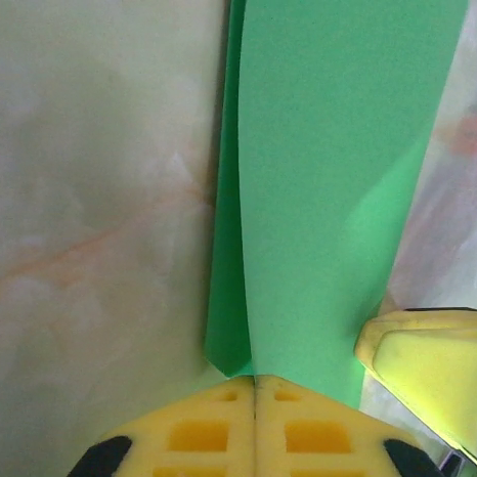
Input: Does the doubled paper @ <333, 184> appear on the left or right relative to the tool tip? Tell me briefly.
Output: Right, no doubt.
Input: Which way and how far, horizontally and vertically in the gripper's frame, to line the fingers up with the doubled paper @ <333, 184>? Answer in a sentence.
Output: It's 21 mm to the right and 33 mm up.
